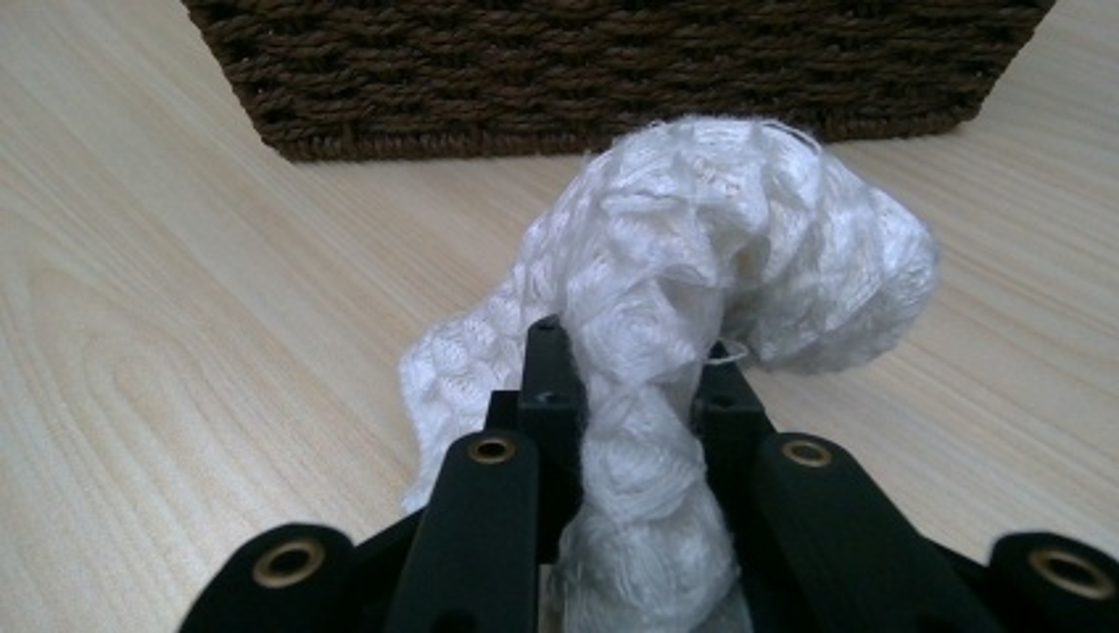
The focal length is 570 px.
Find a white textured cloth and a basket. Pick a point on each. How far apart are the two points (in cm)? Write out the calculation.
White textured cloth: at (716, 236), depth ≈ 8.2 cm
Basket: at (368, 77), depth ≈ 18.0 cm
Offset across the image ≈ 10.5 cm
Depth offset = 18.0 - 8.2 = 9.8 cm
Distance = √(offset across the image² + depth offset²) = √(10.5² + 9.8²) = 14.4 cm
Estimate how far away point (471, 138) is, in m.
0.199
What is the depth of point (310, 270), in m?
0.181
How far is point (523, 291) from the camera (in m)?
0.116
